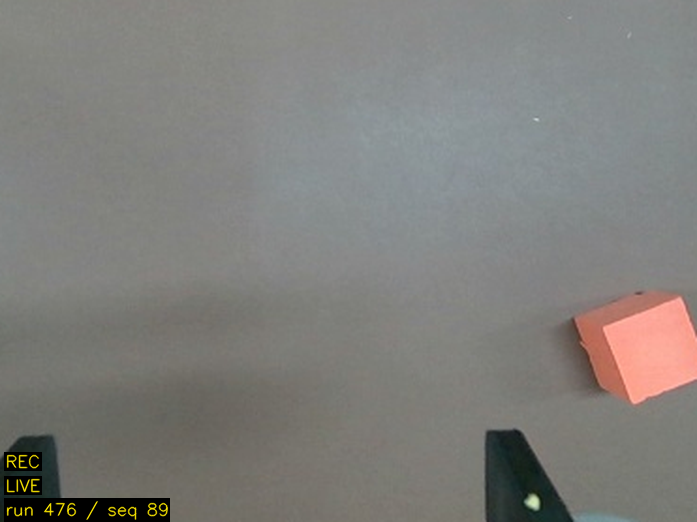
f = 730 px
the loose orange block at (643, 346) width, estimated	3.1 inches
